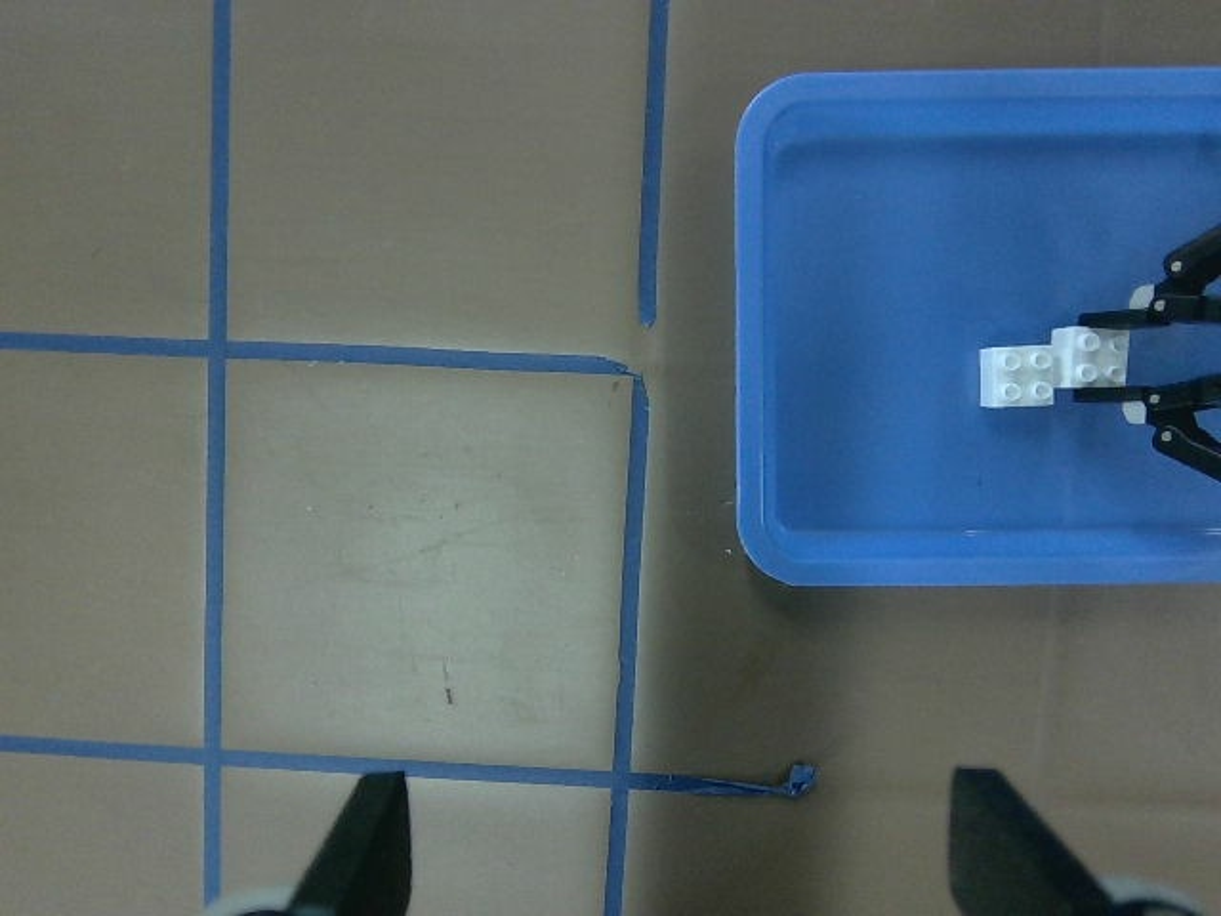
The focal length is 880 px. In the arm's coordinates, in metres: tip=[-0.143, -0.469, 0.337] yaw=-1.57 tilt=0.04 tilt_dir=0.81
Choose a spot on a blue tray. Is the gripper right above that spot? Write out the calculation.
Blue tray: pixel (930, 218)
Going straight down, the gripper lands at: (654, 514)
Offset right in the picture ≈ 0.151 m
Offset up in the picture ≈ 0.164 m
Picture right, in the arm's axes = (cos(yaw), sin(yaw)) = (cos(-1.57), sin(-1.57)) = (0.001, -1.000)
Picture up, in the arm's axes = (-sin(yaw), cos(yaw)) = (1.000, 0.001)
Move = offset right * picture right + offset up * picture up = 0.151 * (0.001, -1.000) + 0.164 * (1.000, 0.001) = (0.164, -0.151) m
Goal = tip + move = (-0.143, -0.469) + (0.164, -0.151) = (0.021, -0.620) m
Distance to move = sqrt(0.164^2 + (-0.151)^2) = 0.223 m
Lined up (within 0.02 m)? 0.223 >= 0.02, so no
